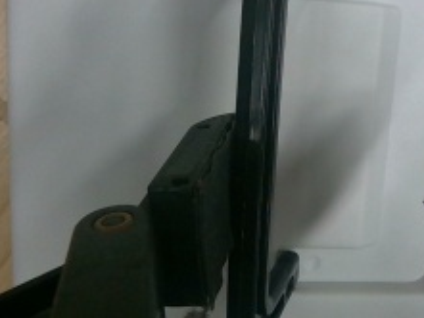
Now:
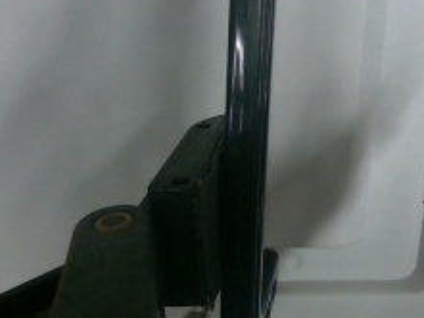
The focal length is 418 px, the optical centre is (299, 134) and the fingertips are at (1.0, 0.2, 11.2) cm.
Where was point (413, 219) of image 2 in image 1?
out of view
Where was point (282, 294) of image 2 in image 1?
[300, 294]
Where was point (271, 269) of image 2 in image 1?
[288, 269]
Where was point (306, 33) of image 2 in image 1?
[325, 48]
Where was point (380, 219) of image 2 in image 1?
[395, 221]
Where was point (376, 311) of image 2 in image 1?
[391, 311]
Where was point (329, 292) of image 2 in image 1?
[345, 292]
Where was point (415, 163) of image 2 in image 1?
out of view
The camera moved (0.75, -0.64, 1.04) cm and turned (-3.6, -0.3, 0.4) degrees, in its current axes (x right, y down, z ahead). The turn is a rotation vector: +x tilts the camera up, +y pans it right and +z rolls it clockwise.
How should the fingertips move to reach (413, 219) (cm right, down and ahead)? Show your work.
Same point in image 1: out of view, so can't triangulate
Estimated depth ~ 13.9 cm
Right of the camera = (x - centre x) * depth / focal length = (413 - 299) * 13.9 / 418 = 3.8 cm
Down from the camera = (y - centre y) * depth / focal length = (219 - 134) * 13.9 / 418 = 2.8 cm
From the fingertips = (right, down, depth) - fingertips = (3.8, 2.8, 13.9) - (1.0, 0.2, 11.2) = (2.8, 2.6, 2.7) cm
If I closed now, would that point be between the fingertips? no
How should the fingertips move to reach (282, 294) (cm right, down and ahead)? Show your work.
Same point in image 1: (300, 294)
Lens distortion: small
Corrected for the turn = (300, 294) rotated by (3.6, 0.3, -0.4) degrees = (303, 265)
Parallax in y = 265 - 294 = -29 px
Pixels from centre = 265 - 134 = 131 px
Depth = (focal length * move down - pixels from centre * move ahead) / parallax = (418 * (-0.64) - 131 * 1.04) / (-29) = (-267.52 - 136.24) / (-29) = -403.76 / (-29) = 13.9 cm
Right of the camera = (x - centre x) * depth / focal length = (282 - 299) * 13.9 / 418 = -0.6 cm
Down from the camera = (y - centre y) * depth / focal length = (294 - 134) * 13.9 / 418 = 5.3 cm
From the fingertips = (right, down, depth) - fingertips = (-0.6, 5.3, 13.9) - (1.0, 0.2, 11.2) = (-1.6, 5.1, 2.7) cm
If I closed now, would that point be between the fingertips? no
